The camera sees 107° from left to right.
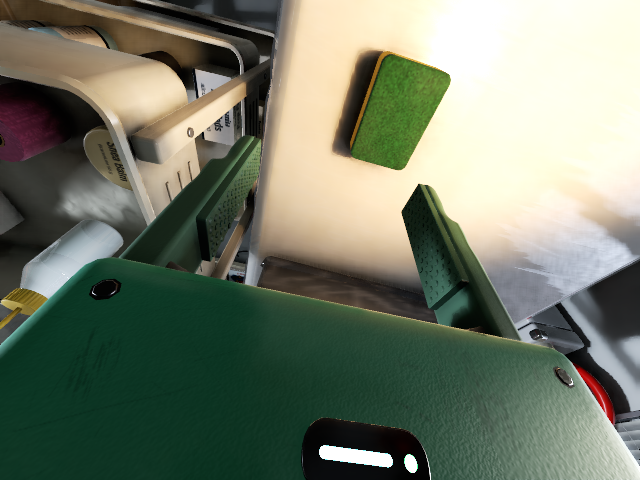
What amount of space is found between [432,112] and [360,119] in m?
0.068

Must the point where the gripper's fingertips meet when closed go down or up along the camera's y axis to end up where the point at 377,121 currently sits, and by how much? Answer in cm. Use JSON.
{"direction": "up", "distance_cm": 8.0}

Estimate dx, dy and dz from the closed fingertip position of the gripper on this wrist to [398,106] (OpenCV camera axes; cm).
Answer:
(6.4, -8.9, 8.4)

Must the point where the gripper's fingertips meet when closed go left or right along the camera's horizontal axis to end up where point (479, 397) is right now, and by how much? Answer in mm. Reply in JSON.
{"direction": "right", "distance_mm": 19}

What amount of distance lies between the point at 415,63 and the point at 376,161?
0.295 feet

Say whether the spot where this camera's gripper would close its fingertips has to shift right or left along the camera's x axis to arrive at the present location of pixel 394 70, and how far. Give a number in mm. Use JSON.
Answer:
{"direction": "right", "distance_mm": 54}

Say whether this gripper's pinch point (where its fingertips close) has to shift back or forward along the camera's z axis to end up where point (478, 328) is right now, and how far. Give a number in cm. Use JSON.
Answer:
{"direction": "back", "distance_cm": 6.5}

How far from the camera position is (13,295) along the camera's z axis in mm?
248

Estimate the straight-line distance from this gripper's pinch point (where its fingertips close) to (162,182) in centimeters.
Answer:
15.5

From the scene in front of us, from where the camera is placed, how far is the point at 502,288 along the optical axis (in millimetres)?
447

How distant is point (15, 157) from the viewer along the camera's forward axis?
21.1cm

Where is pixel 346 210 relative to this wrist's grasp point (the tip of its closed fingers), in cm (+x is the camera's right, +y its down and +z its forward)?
(2.9, -0.6, 21.0)

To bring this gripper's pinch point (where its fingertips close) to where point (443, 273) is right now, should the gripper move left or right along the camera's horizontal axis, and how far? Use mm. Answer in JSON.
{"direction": "right", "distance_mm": 40}

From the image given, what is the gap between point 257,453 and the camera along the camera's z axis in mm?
32

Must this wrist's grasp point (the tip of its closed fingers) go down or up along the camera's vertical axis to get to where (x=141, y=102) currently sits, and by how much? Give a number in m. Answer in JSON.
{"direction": "up", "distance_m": 0.057}

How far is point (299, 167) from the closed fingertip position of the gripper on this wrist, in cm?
18.2

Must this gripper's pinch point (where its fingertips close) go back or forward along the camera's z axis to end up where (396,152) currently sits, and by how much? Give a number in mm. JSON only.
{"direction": "forward", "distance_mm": 114}

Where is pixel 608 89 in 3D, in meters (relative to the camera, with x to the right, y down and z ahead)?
(0.280, -0.146, 0.230)

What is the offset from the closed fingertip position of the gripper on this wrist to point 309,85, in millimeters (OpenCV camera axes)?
(-21, -123, 105)

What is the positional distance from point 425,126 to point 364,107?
6.3 centimetres
